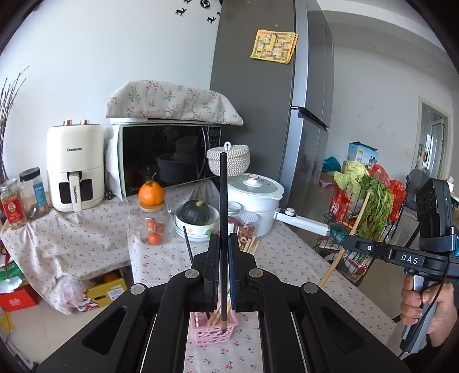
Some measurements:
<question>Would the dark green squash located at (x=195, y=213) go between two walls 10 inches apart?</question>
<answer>yes</answer>
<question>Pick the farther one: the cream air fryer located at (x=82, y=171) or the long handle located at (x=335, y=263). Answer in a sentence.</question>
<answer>Out of the cream air fryer located at (x=82, y=171) and the long handle located at (x=335, y=263), the one further from the camera is the cream air fryer.</answer>
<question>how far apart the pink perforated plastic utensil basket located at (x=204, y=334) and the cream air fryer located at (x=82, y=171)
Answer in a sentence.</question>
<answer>The straight-line distance between the pink perforated plastic utensil basket located at (x=204, y=334) and the cream air fryer located at (x=82, y=171) is 567 millimeters.</answer>
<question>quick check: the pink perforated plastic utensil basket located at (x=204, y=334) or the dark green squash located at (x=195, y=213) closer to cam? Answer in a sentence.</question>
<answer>Between the dark green squash located at (x=195, y=213) and the pink perforated plastic utensil basket located at (x=204, y=334), the nearer to the camera turns out to be the pink perforated plastic utensil basket.</answer>
